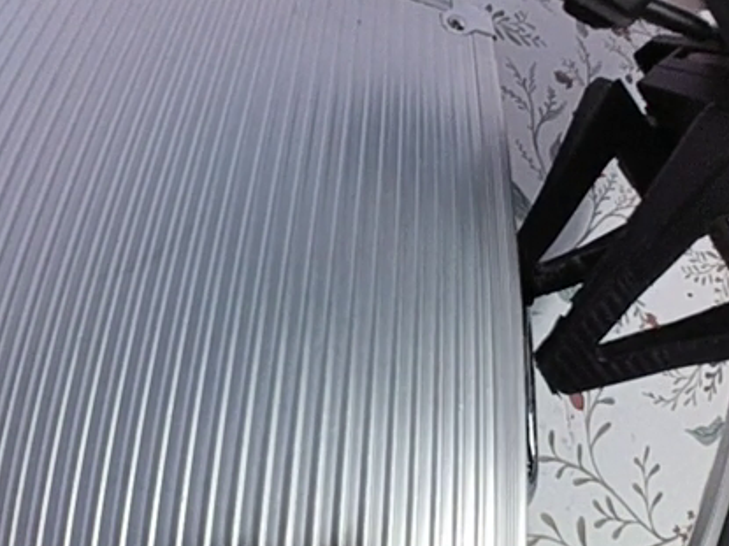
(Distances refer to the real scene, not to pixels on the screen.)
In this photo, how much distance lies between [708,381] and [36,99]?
0.273 meters

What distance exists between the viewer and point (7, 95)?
11.6 centimetres

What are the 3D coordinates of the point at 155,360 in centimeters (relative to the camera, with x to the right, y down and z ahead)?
(-3.8, 1.6, 10.4)

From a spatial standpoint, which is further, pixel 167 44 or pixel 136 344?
pixel 167 44

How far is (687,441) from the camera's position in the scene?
21.8 cm

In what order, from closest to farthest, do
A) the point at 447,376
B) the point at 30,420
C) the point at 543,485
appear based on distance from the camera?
the point at 30,420 < the point at 447,376 < the point at 543,485

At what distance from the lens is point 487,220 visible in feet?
0.480

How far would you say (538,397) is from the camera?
20.3cm

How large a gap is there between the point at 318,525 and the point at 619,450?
0.489 feet

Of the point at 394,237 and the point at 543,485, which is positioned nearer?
the point at 394,237

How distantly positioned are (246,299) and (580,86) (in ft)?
0.825

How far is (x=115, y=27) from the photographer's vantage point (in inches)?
5.29

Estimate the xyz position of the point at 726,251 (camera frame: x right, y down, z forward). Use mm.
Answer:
(92, -6, 134)

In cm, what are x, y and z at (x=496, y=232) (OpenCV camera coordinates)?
(3.3, -1.0, 14.6)

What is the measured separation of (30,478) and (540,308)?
18.2 centimetres

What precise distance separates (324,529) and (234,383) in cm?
3.1

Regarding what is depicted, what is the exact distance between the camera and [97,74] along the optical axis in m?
0.126

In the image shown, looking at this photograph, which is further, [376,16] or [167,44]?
[376,16]

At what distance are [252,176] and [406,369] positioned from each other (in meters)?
0.053

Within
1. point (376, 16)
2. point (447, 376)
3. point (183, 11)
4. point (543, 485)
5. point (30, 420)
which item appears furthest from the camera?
point (543, 485)

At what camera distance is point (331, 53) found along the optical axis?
155 mm

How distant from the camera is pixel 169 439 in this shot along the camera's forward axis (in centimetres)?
9.8

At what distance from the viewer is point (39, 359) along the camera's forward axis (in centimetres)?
9.6
